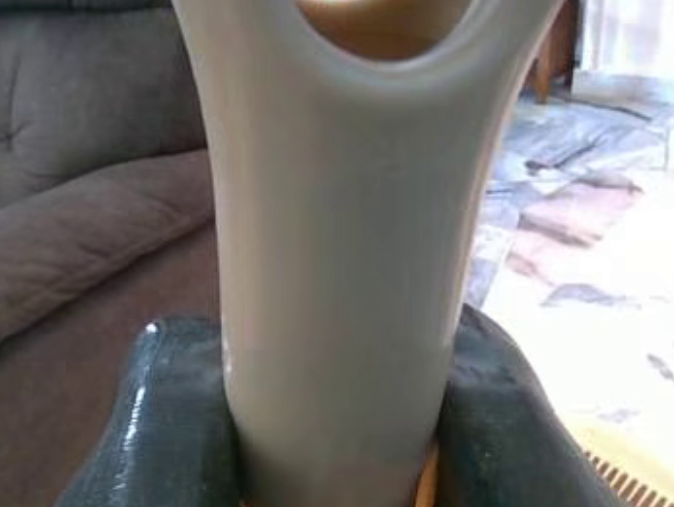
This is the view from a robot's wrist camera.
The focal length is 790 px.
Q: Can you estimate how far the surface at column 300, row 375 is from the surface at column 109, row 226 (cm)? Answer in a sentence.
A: Going straight from the surface at column 109, row 226 to the surface at column 300, row 375 covers 84.9 cm.
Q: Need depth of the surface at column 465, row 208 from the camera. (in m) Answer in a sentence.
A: The surface at column 465, row 208 is at a depth of 0.065 m.
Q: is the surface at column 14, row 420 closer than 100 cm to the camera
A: Yes
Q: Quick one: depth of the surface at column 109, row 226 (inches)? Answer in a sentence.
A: Along the camera's viewing axis, the surface at column 109, row 226 is 34.4 in out.
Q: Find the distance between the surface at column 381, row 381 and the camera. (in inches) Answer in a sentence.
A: The surface at column 381, row 381 appears at a camera distance of 2.6 in.
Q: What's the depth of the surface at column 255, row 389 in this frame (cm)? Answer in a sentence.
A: In this image, the depth of the surface at column 255, row 389 is roughly 6.6 cm.
